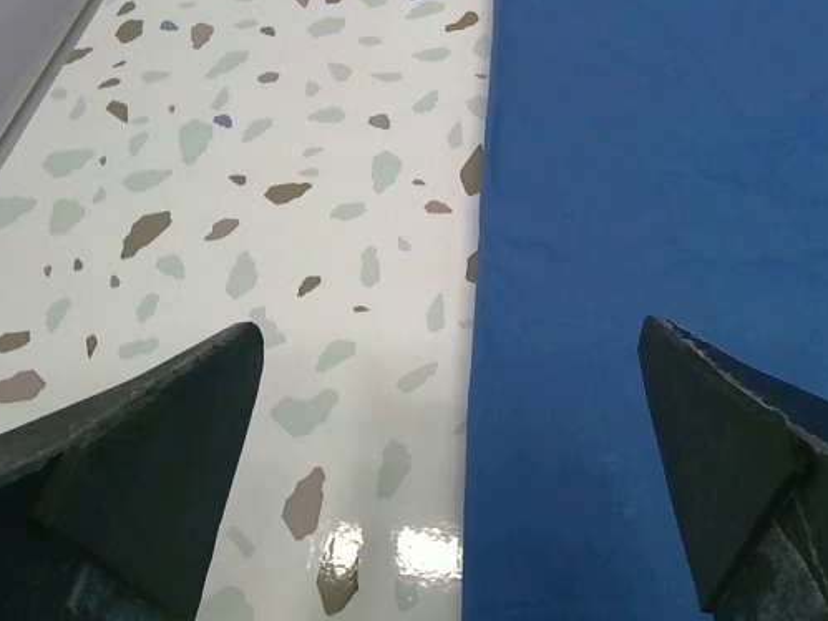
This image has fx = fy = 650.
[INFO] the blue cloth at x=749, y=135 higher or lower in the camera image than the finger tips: Higher
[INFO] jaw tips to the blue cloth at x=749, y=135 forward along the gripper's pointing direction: 12.3 cm
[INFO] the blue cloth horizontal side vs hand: Right
